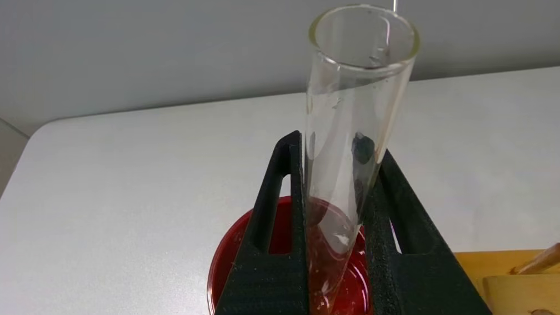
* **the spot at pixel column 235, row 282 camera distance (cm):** 7
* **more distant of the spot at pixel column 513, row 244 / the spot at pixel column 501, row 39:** spot at pixel column 501, row 39
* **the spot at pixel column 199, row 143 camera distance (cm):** 34
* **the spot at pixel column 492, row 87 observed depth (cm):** 30
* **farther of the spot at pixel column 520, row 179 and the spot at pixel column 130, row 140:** spot at pixel column 130, row 140
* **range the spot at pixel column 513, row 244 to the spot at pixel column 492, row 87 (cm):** 14
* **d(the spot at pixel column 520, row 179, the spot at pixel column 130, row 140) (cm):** 35
